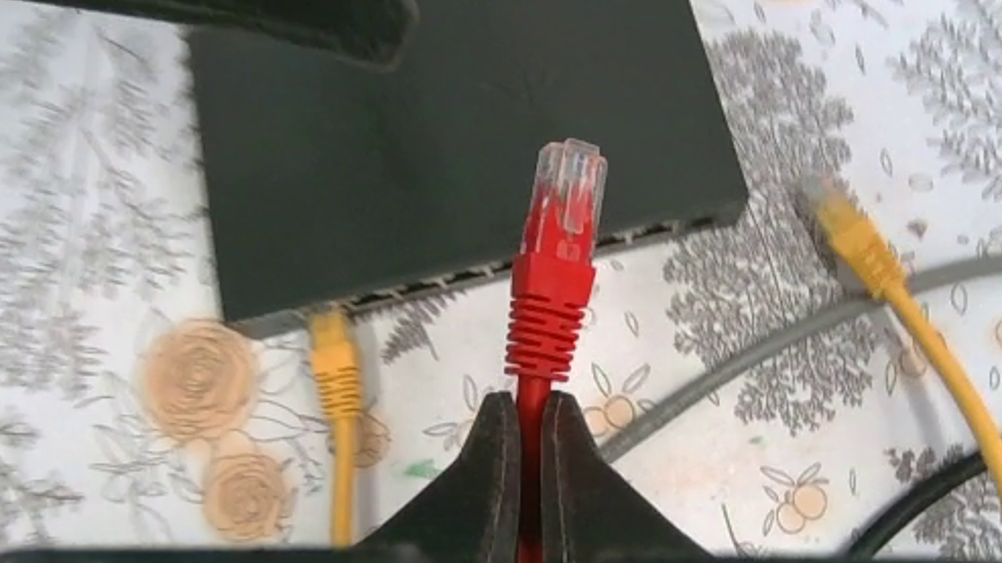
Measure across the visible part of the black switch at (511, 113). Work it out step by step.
True span ≈ 15.7 cm
Edges: (206, 186), (710, 66)
Apparent span = √((710 - 206)² + (186 - 66)²) = 518 px
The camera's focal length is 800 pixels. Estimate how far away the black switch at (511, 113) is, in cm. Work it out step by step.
Depth = focal length × true span / apparent span = 800 × 15.7 / 518 = 24.2 cm
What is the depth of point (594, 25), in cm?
24.5
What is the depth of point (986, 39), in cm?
26.1
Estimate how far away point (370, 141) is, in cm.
24.2
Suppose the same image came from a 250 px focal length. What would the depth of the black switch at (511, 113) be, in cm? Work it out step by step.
Depth = focal length × true span / apparent span = 250 × 15.7 / 518 = 7.6 cm
